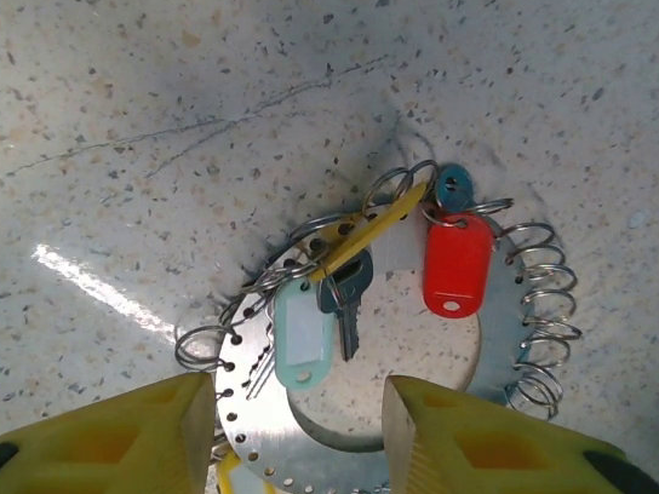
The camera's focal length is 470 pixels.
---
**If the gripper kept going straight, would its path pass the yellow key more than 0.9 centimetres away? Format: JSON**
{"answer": true}

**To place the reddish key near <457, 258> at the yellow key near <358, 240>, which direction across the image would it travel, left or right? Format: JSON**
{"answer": "left"}

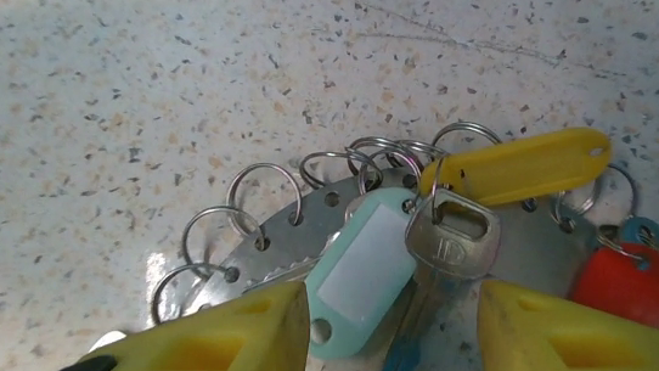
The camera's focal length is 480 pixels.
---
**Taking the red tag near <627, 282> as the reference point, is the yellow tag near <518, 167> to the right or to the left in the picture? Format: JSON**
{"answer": "left"}

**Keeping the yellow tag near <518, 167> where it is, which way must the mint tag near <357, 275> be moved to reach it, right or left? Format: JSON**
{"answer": "right"}

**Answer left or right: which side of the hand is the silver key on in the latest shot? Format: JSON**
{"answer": "right"}

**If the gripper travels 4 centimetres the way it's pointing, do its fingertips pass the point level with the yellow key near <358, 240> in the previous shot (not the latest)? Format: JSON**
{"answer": false}

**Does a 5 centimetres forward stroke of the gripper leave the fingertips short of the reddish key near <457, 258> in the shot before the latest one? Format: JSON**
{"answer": true}

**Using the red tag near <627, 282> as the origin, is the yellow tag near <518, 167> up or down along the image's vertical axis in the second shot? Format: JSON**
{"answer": "up"}

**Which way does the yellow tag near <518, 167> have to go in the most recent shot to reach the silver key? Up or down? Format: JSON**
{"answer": "down"}

